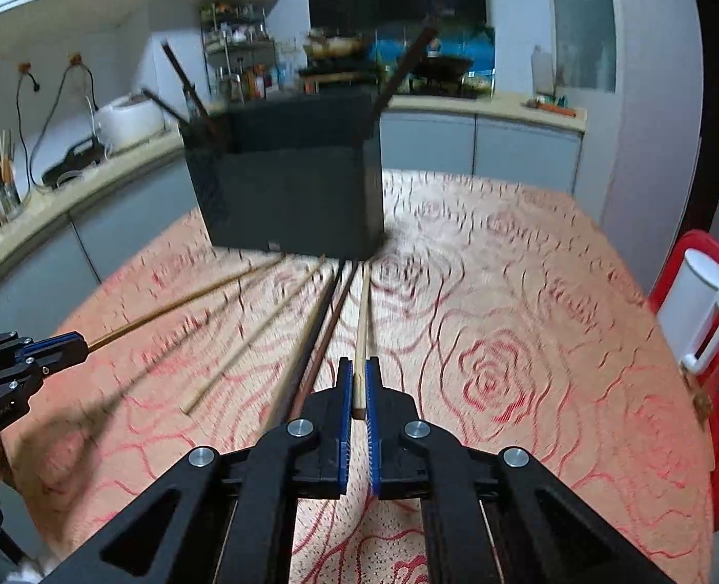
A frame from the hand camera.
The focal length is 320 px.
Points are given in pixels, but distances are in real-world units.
Can you estimate how far the spot at (410, 104) is from the spot at (473, 175)? No need to be exact. 33 cm
Between the spot at (546, 252) and the spot at (502, 395), what's closest to the camera? the spot at (502, 395)
Between the spot at (555, 473) and the spot at (165, 370), what's closest to the camera? the spot at (555, 473)
Find the distance between the spot at (555, 473) and the spot at (546, 252). No need to be exact. 25 cm
